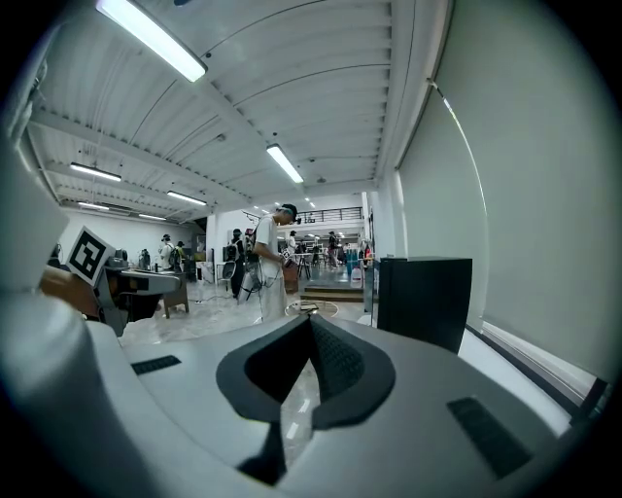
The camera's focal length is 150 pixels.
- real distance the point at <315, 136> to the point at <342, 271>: 381cm
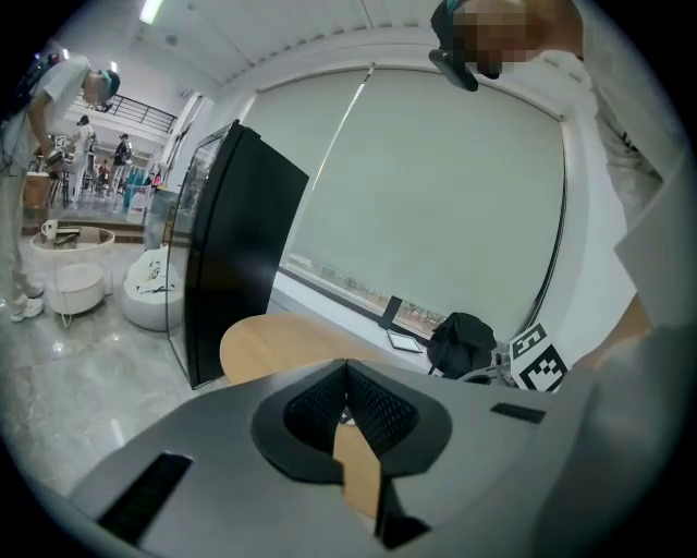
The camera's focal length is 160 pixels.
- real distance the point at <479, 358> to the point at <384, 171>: 126cm
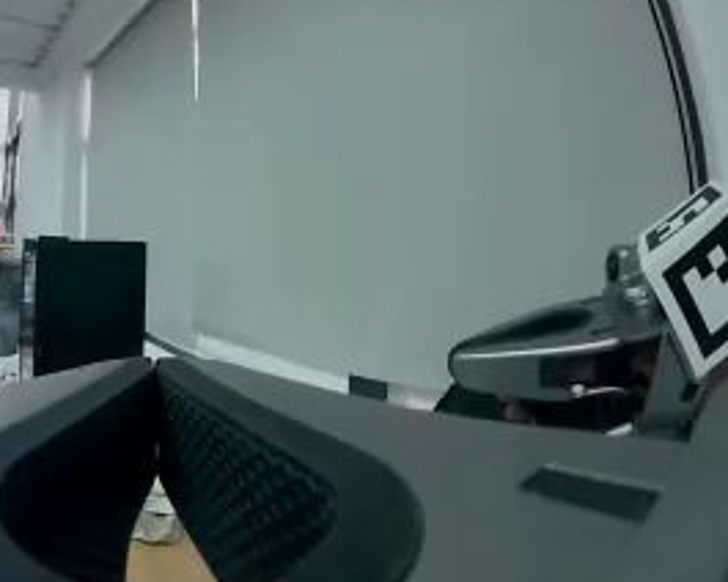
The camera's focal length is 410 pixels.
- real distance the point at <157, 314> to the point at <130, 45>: 180cm
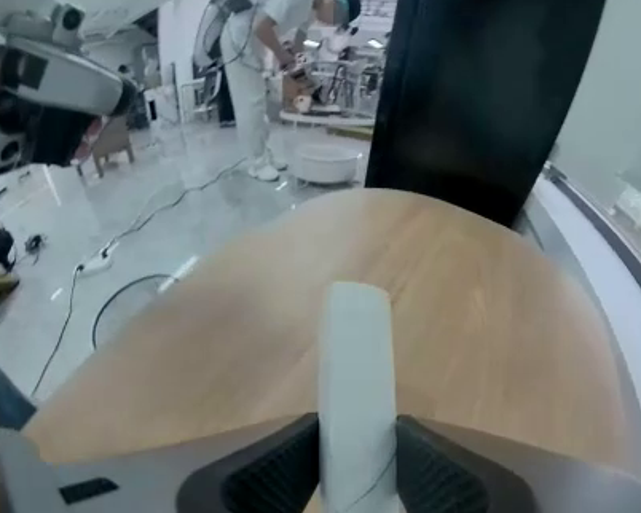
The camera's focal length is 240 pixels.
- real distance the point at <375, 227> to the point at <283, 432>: 30cm
